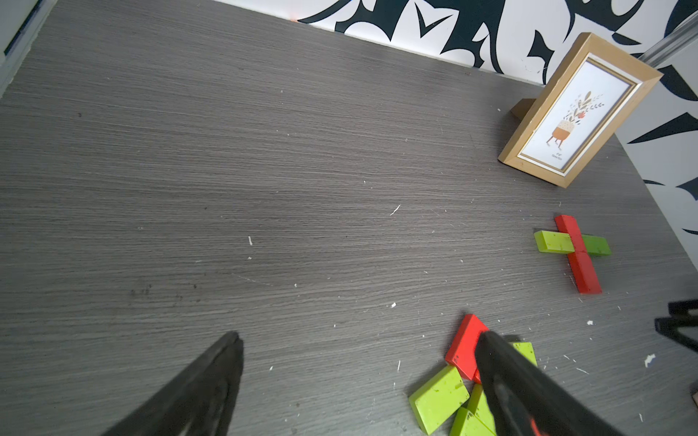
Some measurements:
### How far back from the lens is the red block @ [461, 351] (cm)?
27.3 cm

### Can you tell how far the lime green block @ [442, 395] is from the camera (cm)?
24.9 cm

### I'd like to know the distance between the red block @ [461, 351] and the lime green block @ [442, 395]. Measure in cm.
4.8 cm

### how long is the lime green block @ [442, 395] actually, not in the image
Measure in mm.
62 mm

